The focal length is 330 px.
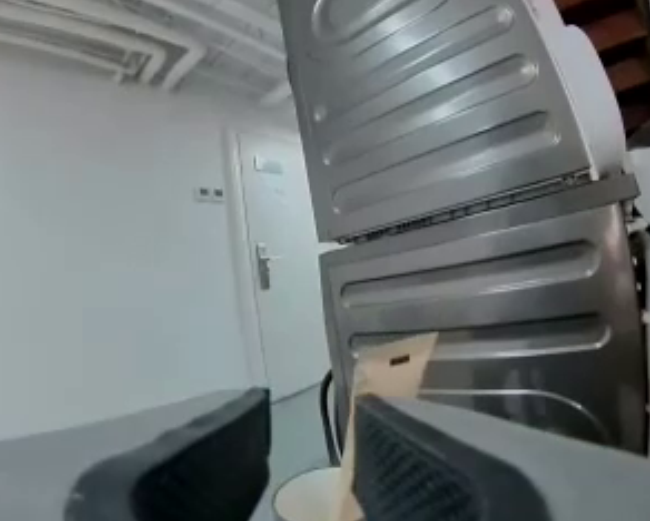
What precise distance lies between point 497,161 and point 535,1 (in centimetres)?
36.5

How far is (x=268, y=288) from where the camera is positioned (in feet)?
7.904

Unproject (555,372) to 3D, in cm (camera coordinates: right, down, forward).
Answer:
(31.4, 15.8, 40.9)

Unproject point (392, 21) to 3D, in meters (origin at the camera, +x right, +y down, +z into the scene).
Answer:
(0.127, -0.424, 0.510)

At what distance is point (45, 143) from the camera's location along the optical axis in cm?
138.2

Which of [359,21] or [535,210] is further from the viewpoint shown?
[359,21]

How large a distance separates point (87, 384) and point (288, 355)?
4.495 ft

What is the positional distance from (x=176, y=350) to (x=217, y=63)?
6.524ft

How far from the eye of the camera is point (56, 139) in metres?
1.428

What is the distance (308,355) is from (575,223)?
240.4 centimetres

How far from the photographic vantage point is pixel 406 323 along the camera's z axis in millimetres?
548

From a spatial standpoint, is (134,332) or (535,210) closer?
(535,210)

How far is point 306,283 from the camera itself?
8.882 ft

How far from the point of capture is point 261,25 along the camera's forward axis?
1.670 metres

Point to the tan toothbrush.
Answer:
(386, 377)

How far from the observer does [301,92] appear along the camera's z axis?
2.141 ft

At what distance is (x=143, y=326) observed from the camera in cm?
171.3

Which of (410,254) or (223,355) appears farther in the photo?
(223,355)
